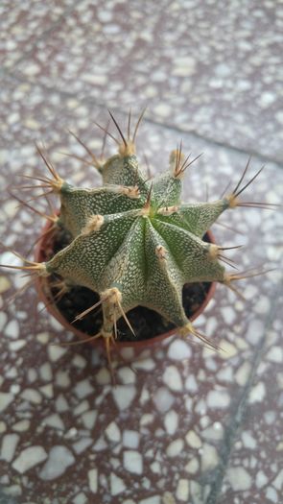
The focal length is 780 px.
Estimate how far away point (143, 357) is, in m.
0.33
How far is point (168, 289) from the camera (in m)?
0.26
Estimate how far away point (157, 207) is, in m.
0.27
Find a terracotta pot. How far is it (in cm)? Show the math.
Location: (82, 335)
Edge pixels: (36, 281), (196, 318)
Span in the image = √((196 - 36)² + (318 - 281)²) = 164 px
True span ≈ 6.5 cm
Depth = focal length · true span / span in the image = 780 · 6.5 / 164 = 30.9 cm
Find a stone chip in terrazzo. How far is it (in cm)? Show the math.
Location: (57, 463)
Edge pixels: (42, 479), (68, 449)
Span in the image = √((68 - 42)² + (479 - 449)²) = 40 px
True span ≈ 1.5 cm
Depth = focal length · true span / span in the image = 780 · 1.5 / 40 = 29.2 cm
